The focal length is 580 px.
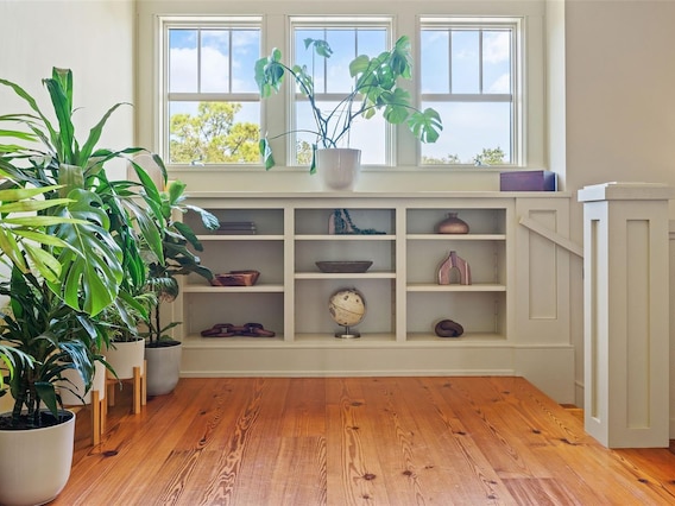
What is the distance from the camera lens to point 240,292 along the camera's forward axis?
12.4 feet

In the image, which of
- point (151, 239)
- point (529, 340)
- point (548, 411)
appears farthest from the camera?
point (529, 340)

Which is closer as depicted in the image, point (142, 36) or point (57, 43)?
point (57, 43)

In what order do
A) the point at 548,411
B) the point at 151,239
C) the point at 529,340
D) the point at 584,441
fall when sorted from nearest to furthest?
the point at 151,239, the point at 584,441, the point at 548,411, the point at 529,340

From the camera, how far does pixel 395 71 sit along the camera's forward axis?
3443mm

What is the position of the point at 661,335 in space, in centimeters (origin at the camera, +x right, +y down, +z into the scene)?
(123, 31, 218)

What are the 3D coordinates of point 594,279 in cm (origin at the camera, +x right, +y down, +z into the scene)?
(102, 11, 228)

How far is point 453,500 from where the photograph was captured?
5.83 ft

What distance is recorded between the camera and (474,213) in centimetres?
382

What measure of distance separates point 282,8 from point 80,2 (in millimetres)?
1331

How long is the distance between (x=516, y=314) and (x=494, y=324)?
35 centimetres

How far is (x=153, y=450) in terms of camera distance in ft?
7.19

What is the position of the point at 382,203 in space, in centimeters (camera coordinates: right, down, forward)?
(27, -30, 345)

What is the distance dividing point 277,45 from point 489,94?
4.85 ft

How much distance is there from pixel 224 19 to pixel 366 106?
1133 mm

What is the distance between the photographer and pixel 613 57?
358cm

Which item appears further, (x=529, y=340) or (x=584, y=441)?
(x=529, y=340)

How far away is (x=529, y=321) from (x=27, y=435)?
273cm

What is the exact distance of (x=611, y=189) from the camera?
215 cm

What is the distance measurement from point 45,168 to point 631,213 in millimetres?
2049

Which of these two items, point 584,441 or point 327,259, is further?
point 327,259

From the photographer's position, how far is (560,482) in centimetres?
190

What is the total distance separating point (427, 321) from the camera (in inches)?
150
